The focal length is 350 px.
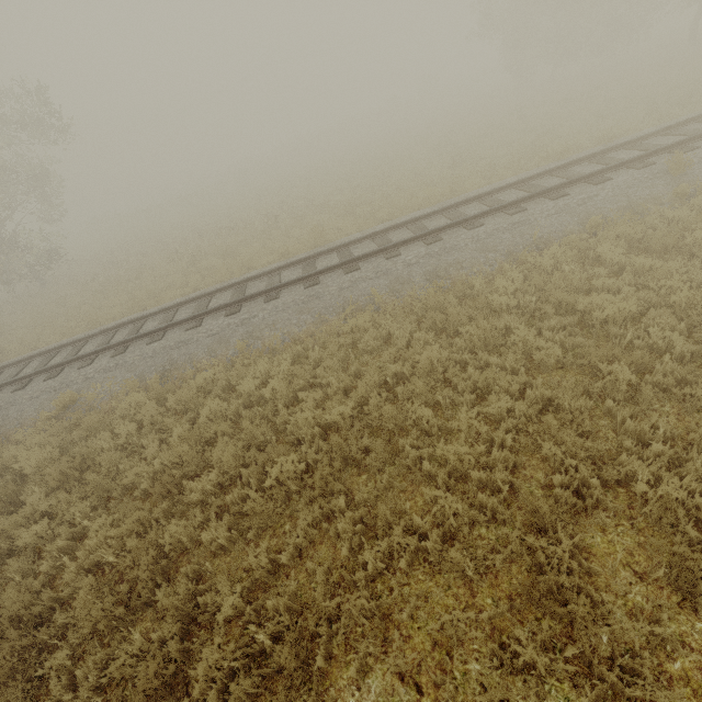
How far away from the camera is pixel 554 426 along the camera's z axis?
14.6 ft

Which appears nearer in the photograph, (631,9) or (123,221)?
(631,9)

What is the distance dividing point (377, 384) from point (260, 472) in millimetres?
2554

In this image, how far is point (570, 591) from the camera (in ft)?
11.0

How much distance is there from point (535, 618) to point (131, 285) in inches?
799

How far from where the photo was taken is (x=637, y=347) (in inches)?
222

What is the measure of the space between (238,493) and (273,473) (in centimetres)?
80

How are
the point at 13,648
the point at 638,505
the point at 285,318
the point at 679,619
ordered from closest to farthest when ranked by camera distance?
the point at 679,619 → the point at 638,505 → the point at 13,648 → the point at 285,318

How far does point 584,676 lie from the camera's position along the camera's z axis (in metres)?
3.14

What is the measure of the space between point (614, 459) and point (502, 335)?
9.73 ft

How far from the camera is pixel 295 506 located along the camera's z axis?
521 cm

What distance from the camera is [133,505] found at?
634cm

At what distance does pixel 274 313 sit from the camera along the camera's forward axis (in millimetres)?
9703

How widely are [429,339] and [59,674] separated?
6910mm

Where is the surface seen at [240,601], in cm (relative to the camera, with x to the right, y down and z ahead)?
(-132, 301, 421)

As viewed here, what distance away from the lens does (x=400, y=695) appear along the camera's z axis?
10.6 feet

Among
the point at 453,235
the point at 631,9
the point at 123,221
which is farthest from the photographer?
the point at 123,221

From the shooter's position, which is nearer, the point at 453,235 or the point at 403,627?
the point at 403,627

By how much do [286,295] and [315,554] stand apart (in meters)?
7.04

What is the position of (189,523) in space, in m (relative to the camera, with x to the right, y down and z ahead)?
(-2.53, 2.70, 5.49)
